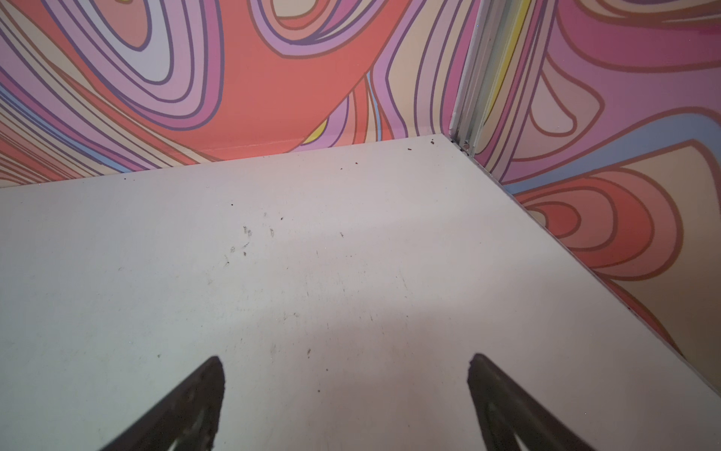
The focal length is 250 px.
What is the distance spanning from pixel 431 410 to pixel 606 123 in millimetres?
289

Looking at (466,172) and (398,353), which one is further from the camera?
(466,172)

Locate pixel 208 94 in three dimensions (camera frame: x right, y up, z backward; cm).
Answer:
(-19.1, 16.7, -34.7)

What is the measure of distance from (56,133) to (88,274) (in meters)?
0.251

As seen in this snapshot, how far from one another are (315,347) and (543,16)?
0.416 metres

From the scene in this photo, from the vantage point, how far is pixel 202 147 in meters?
0.386

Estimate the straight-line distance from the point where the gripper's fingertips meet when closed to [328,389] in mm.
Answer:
85

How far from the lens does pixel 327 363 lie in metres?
0.175

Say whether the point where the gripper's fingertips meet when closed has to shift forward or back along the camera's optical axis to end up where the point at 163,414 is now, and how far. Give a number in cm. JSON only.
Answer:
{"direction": "back", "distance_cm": 3.3}

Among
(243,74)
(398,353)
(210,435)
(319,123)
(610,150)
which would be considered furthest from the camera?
(319,123)

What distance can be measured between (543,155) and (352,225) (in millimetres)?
252

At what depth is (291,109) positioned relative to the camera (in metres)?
0.378

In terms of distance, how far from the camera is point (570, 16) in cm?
26.4

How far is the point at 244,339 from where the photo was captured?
0.615 feet

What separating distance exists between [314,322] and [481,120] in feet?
1.334

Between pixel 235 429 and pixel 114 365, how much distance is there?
0.103m

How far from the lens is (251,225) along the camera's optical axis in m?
0.275

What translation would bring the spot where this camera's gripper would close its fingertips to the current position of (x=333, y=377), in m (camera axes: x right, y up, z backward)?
(-0.010, -0.044, -0.074)

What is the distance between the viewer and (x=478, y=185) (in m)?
0.320

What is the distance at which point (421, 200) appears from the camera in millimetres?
300

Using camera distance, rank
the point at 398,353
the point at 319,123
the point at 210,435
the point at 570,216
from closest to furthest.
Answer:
1. the point at 210,435
2. the point at 398,353
3. the point at 570,216
4. the point at 319,123

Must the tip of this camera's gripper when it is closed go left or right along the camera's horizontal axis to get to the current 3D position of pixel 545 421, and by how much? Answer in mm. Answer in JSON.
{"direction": "right", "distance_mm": 52}

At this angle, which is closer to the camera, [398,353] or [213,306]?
[398,353]

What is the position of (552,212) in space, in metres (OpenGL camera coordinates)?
(0.245, 0.014, -0.301)

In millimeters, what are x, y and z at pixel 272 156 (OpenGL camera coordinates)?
(-114, 97, -381)

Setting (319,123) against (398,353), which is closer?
(398,353)

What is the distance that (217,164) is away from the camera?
14.41 inches
